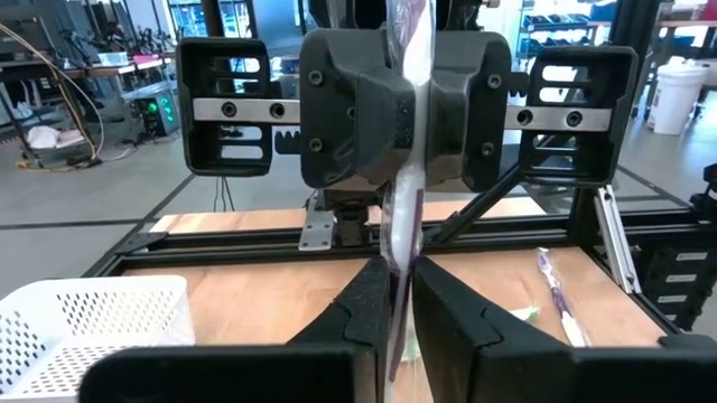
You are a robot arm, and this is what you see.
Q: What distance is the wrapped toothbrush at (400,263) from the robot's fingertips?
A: 0.011 meters
